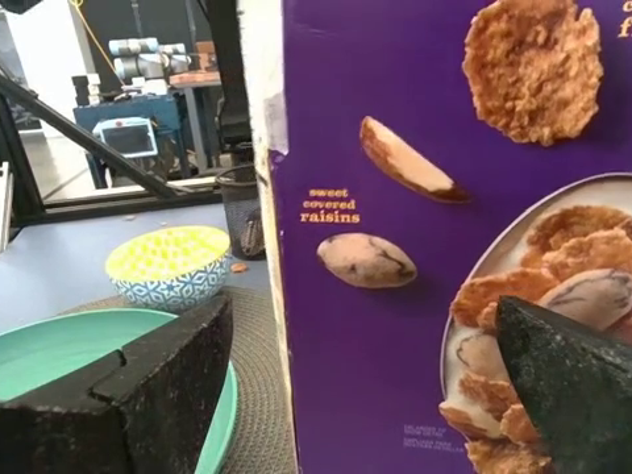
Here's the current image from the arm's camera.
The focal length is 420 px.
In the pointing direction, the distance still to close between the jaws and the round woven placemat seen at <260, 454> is 0.10m.
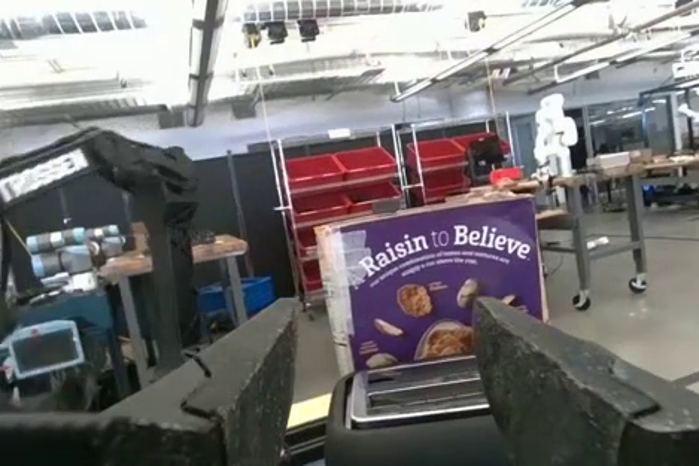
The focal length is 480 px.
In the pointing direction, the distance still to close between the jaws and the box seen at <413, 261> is 0.32m.
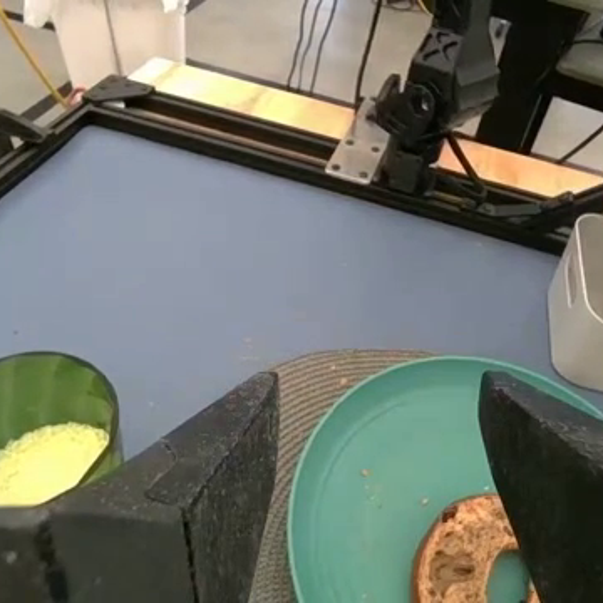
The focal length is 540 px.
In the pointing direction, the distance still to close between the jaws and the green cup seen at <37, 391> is 0.16m.
